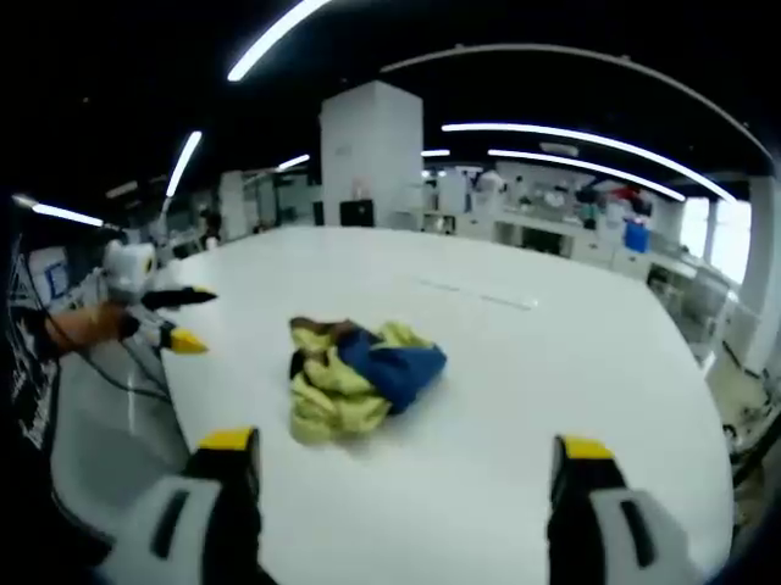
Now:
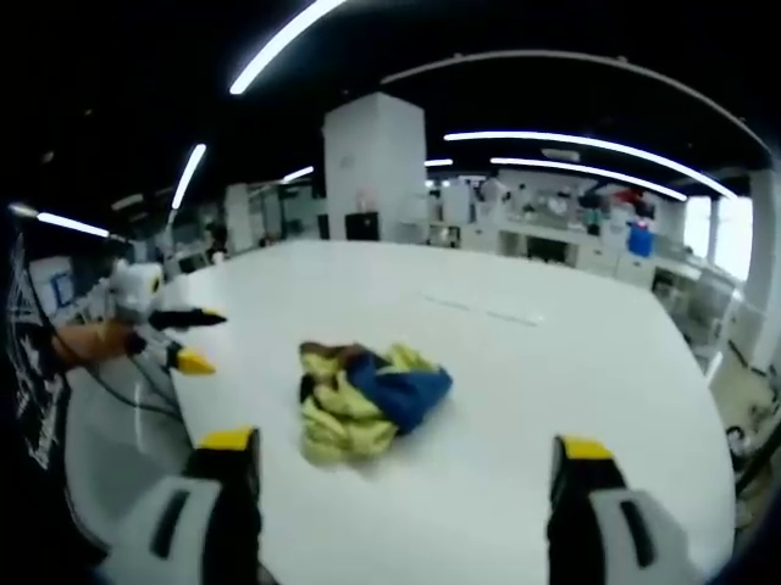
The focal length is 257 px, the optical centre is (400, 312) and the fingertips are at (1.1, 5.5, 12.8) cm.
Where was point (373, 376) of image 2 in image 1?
[366, 351]
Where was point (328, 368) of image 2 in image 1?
[320, 344]
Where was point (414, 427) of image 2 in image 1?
[407, 405]
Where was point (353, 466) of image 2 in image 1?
[342, 444]
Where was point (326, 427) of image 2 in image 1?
[315, 403]
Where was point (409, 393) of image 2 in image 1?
[401, 368]
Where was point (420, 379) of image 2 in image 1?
[413, 355]
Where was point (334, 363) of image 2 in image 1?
[326, 339]
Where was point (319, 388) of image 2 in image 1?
[309, 363]
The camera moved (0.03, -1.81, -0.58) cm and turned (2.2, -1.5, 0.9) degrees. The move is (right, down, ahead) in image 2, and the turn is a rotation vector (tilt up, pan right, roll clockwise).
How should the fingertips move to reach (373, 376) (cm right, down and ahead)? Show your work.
Same point in image 1: (366, 351)
Lens distortion: too large to triangulate
Depth by eye: about 29.1 cm
Right of the camera: about -3.1 cm
Down from the camera: about 7.5 cm
Offset = (right, down, depth) - fingertips = (-3.1, 7.5, 29.1) - (1.1, 5.5, 12.8) = (-4.2, 2.0, 16.3) cm
Between the fingers? no
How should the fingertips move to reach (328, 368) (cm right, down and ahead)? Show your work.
Same point in image 1: (320, 344)
Lens distortion: too large to triangulate
Depth by eye: about 30.2 cm
Right of the camera: about -8.7 cm
Down from the camera: about 6.9 cm
Offset = (right, down, depth) - fingertips = (-8.7, 6.9, 30.2) - (1.1, 5.5, 12.8) = (-9.8, 1.4, 17.4) cm
Between the fingers? no
